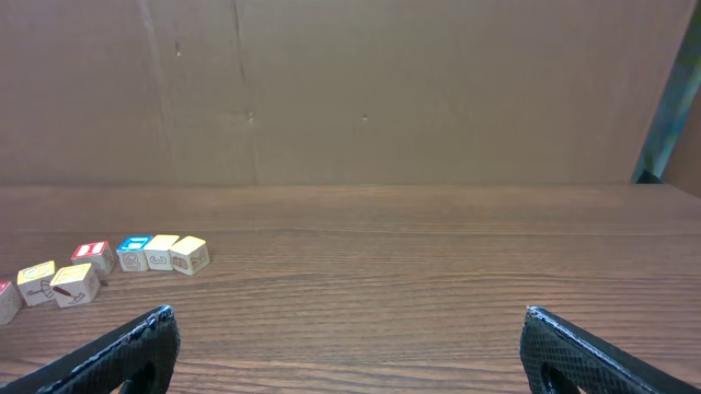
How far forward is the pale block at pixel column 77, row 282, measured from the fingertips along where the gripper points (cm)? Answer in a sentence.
The remaining forward travel before the fingers are even with the pale block at pixel column 77, row 282 is 21.3 centimeters.

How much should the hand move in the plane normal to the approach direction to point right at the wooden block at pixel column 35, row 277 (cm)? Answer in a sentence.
To center the wooden block at pixel column 35, row 277 on the tool axis, the gripper moves 31.9 centimeters to the left and 15.3 centimeters down.

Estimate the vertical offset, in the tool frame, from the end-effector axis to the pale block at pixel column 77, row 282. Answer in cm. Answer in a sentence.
The gripper's vertical error to the pale block at pixel column 77, row 282, expressed in its own frame, is 15.7 centimeters down.

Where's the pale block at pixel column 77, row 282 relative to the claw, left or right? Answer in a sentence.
The pale block at pixel column 77, row 282 is positioned to the gripper's left.

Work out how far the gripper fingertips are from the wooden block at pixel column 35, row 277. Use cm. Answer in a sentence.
The wooden block at pixel column 35, row 277 lies roughly 41.5 centimeters from the fingertips.

